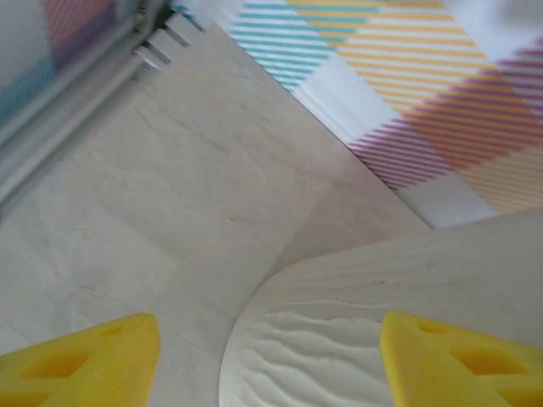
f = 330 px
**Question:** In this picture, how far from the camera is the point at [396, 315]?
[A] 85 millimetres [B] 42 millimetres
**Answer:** A

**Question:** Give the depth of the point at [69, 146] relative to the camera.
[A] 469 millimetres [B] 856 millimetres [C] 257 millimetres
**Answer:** C

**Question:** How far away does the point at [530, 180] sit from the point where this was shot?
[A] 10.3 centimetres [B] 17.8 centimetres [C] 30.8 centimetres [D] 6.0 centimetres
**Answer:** C

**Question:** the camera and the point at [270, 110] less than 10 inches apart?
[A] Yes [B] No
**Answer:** B

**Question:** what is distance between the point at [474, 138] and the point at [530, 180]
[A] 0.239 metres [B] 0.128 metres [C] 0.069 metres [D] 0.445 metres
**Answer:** C

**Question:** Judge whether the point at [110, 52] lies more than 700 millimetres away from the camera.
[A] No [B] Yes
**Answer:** A

